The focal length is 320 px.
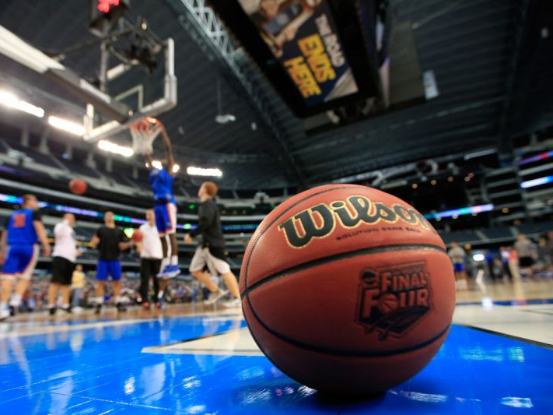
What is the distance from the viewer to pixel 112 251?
19.9 ft

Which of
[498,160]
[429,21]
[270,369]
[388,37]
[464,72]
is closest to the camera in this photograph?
[270,369]

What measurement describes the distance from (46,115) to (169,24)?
32.5ft

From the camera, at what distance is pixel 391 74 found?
793cm

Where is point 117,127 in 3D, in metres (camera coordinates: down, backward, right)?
(-1.87, -7.59, -3.72)

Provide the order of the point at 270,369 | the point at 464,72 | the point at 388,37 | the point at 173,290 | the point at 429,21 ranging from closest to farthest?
the point at 270,369 < the point at 388,37 < the point at 429,21 < the point at 464,72 < the point at 173,290

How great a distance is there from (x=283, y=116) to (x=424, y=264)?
66.1ft

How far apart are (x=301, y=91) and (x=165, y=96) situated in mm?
3184

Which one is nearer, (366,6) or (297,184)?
(366,6)

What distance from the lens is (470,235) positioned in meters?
27.5

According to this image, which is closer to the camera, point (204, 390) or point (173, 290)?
point (204, 390)

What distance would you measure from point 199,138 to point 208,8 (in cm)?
989

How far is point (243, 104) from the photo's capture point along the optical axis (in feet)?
62.2

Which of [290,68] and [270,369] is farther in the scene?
[290,68]

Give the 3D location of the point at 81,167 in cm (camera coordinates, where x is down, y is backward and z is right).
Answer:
(-305, -2514, -1501)

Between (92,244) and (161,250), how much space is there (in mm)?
1242

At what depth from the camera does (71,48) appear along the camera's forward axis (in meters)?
6.78

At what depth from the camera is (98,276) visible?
6006mm

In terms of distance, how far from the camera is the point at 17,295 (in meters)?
5.38

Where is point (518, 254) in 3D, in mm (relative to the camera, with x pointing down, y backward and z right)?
(1544, -10124, 7996)

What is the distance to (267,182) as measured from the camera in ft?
105

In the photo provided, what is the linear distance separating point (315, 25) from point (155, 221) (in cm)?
541

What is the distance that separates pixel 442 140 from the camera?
24.2 metres
